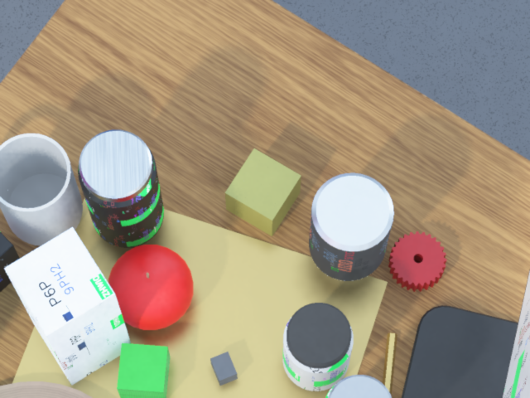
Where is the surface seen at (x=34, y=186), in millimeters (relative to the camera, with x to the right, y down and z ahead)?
(-223, -12, 1682)

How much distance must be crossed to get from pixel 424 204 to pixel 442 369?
165mm

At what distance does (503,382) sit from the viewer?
1619 millimetres

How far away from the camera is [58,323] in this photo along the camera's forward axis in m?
1.440

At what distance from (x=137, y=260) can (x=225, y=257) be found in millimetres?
108

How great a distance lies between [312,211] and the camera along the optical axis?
156.7 cm

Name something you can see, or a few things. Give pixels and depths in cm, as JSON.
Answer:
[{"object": "jar", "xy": [121, 188], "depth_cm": 152.5}, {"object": "can", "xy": [350, 226], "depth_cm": 155.9}]

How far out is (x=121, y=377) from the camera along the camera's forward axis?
158.6 centimetres

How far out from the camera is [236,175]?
1637 millimetres

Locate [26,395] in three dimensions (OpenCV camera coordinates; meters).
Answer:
(-0.221, 0.182, 1.610)

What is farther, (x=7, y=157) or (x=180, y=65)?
(x=180, y=65)

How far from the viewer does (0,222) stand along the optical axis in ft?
5.504

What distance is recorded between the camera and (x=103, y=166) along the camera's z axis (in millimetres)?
1532

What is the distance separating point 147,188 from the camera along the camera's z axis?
1.544 metres

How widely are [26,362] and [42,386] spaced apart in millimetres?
36

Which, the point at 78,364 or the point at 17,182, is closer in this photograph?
the point at 78,364

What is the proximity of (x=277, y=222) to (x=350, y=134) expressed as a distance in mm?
123
